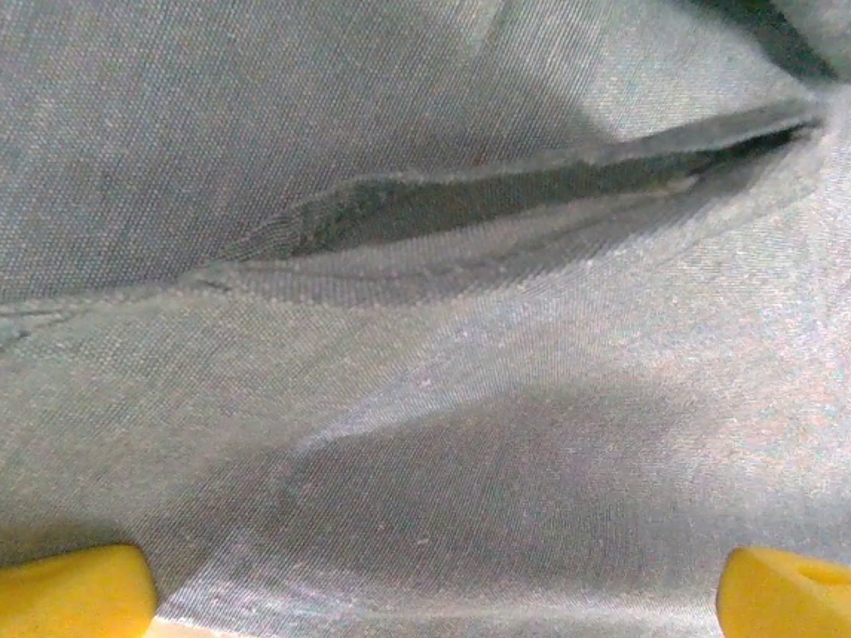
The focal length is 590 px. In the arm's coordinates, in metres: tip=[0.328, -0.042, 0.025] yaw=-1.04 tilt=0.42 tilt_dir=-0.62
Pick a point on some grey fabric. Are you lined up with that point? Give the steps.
Grey fabric: at (438, 322)
Spot straight below the gripper: (422, 564)
Offset right in the image ≈ 0.001 m
Offset up in the image ≈ 0.041 m
Image right, in the arm's axes = (cos(yaw), sin(yaw)) = (cos(-1.04), sin(-1.04)) = (0.506, -0.862)
Image up, in the arm's axes = (-sin(yaw), cos(yaw)) = (0.862, 0.506)
Move = offset right · image right + offset up · image up = 0.001 · (0.506, -0.862) + 0.041 · (0.862, 0.506) = (0.036, 0.020) m
Goal = tip + move = (0.328, -0.042) + (0.036, 0.020) = (0.364, -0.022) m
Distance to move = √(0.036² + 0.020²) = 0.041 m
Lined up (within 0.02 m)? 0.041 ≥ 0.02, so no
